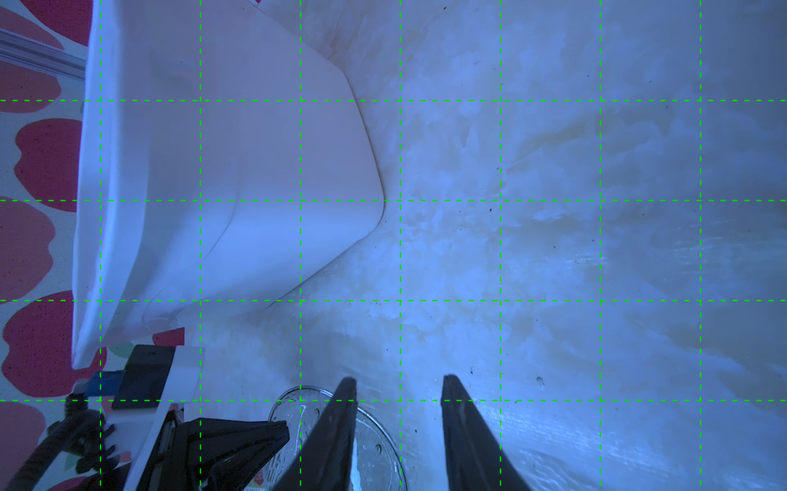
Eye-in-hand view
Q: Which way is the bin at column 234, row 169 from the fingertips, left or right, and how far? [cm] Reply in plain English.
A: Should be 8.7 cm left.
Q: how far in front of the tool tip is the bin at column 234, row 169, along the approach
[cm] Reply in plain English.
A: 8.5 cm more.
